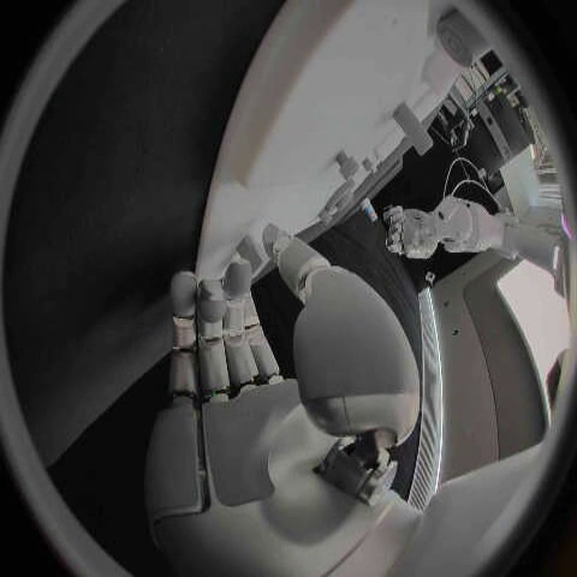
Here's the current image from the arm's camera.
How far is the surface at <271, 149> from where the picture was taken? Tell me briefly. Answer: About 51mm from the camera.
How far does the camera sit from the surface at <221, 262>? Tell me briefly. Answer: Its depth is about 136mm.
Of the surface at <349, 231> and the surface at <150, 346>, which is a longer way from the camera? Tell me briefly. Answer: The surface at <349, 231> is further away.
is the surface at <141, 232> closer than 40mm to the camera Answer: No.
Estimate how far from the lens the surface at <326, 167> is. Tell me briefly. Answer: The surface at <326, 167> sits about 99mm away.
What's the distance to the surface at <222, 219> from the camera position? Tell me briefly. Answer: About 89mm.
Between the surface at <326, 167> and the surface at <222, 219>, how far is it? Tell me briefly. Answer: About 75mm apart.
